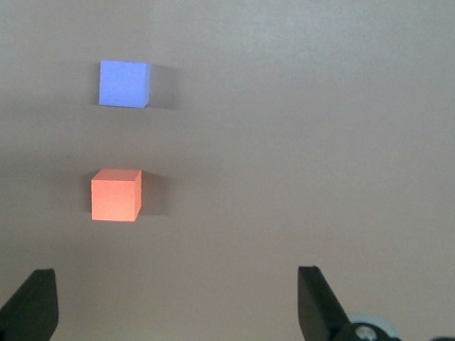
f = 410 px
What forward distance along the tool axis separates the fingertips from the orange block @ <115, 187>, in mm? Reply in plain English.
The orange block @ <115, 187> lies ahead of the gripper tips, along the gripper axis, by 413 mm.
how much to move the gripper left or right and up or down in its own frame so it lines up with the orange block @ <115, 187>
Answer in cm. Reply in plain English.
To line the gripper up with the orange block @ <115, 187> in its own frame, it should move 11.2 cm left and 7.7 cm down.
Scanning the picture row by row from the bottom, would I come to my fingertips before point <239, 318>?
No.
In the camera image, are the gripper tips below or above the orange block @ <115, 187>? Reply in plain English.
In the camera image, the gripper tips are below the orange block @ <115, 187>.
